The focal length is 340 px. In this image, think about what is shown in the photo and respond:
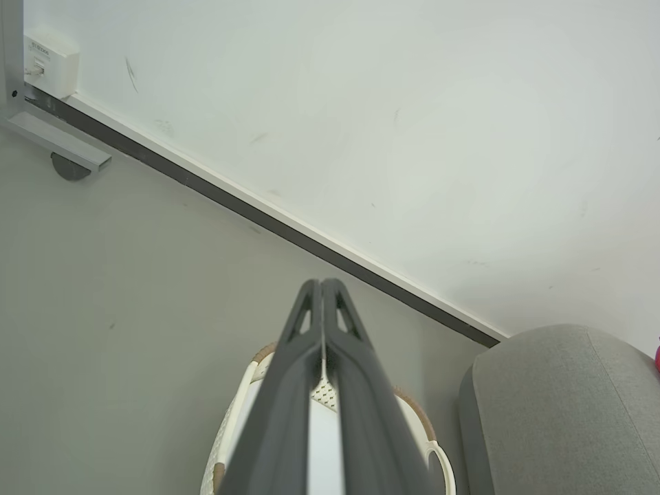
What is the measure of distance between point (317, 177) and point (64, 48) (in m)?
0.53

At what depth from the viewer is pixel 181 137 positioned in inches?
27.58

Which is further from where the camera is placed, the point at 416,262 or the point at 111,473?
the point at 416,262

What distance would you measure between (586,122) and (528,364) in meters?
0.43

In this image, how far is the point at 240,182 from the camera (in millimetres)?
749

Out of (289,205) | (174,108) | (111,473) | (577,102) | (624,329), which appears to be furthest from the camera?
(624,329)

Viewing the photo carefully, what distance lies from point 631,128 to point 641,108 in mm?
33

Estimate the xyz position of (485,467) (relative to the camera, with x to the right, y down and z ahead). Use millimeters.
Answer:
(265, 376, 558)

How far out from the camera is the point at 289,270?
76.3cm

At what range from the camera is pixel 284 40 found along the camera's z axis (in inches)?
22.57

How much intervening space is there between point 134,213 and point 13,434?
407mm

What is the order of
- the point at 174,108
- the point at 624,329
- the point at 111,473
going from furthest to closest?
the point at 624,329 → the point at 174,108 → the point at 111,473

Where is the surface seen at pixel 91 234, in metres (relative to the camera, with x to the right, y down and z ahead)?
(-0.416, -0.024, 0.563)

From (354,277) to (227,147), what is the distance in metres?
0.43

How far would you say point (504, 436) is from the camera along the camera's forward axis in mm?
553

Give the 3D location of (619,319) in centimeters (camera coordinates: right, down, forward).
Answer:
(73.9, 18.4, 85.9)

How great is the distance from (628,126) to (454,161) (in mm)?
289

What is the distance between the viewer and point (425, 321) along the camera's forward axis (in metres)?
0.91

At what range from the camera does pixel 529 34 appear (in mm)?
534

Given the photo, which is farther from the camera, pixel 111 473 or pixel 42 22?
pixel 42 22

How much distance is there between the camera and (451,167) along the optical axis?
674 millimetres

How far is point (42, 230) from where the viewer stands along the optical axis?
52.0 cm

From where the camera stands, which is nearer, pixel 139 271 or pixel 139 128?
pixel 139 271
